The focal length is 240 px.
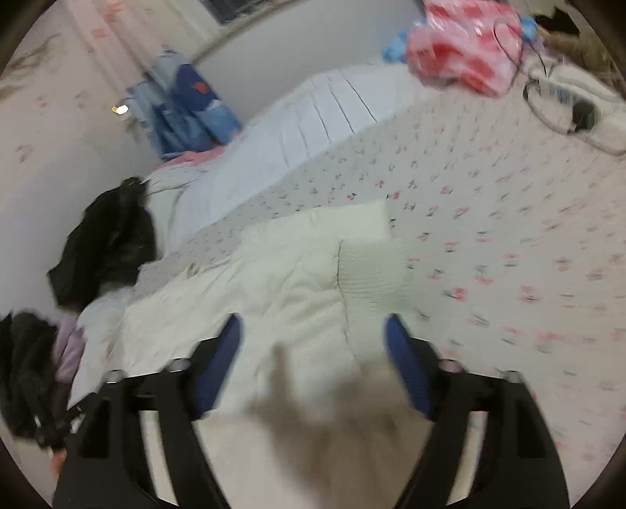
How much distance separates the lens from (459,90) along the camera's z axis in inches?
12.43

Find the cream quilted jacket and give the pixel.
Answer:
[274, 282]

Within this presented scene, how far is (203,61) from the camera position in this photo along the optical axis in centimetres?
59.7

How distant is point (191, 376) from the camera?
2.72 inches

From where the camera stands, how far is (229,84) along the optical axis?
2.226ft

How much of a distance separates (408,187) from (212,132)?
29.70 inches

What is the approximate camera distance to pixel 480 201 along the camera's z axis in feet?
0.61

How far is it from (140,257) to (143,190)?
247 mm

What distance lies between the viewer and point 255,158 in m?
0.55

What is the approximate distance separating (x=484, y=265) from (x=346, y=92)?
518 mm

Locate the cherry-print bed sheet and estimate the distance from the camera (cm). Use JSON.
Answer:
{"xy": [508, 203], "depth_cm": 16.4}

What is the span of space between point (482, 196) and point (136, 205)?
2.722 feet

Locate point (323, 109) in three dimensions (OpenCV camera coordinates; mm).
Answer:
(23, -345, 495)

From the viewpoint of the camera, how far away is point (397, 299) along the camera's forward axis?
18.3cm

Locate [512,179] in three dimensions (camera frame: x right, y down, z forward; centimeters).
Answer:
(20.2, -7.7, 17.4)

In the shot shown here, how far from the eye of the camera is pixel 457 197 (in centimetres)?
20.4

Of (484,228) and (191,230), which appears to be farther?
(191,230)

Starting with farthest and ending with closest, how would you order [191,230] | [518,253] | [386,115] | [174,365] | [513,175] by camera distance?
[191,230] > [386,115] > [513,175] > [518,253] > [174,365]

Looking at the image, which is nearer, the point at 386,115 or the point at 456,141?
the point at 456,141
